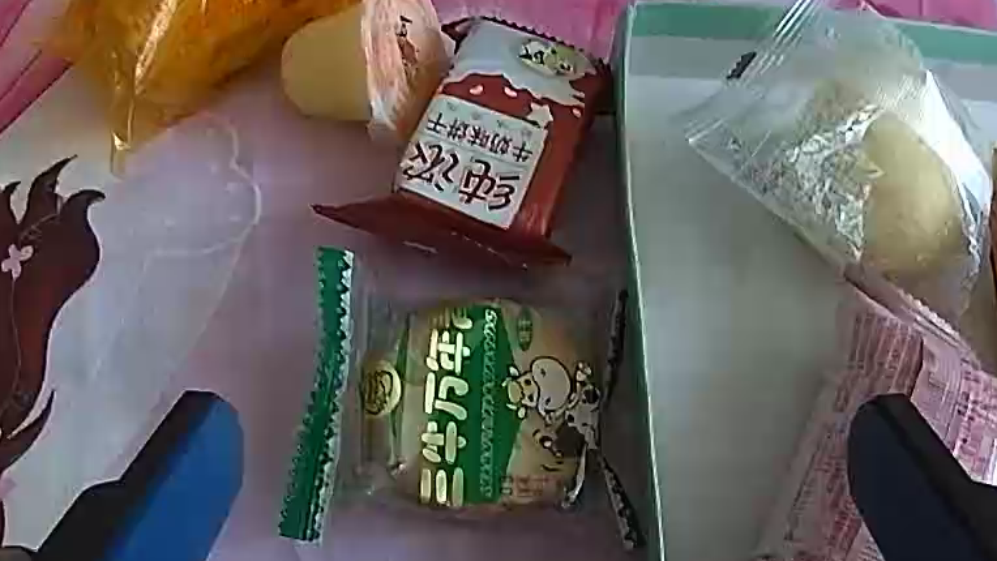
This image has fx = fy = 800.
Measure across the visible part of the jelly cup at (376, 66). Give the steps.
Physical size ≈ 4.5 cm
Edges: (310, 115), (439, 21)
Apparent size = sqrt((439 - 310)^2 + (115 - 21)^2) = 160 px
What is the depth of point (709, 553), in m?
0.171
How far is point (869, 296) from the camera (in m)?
0.185
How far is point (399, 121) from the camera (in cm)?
20.4
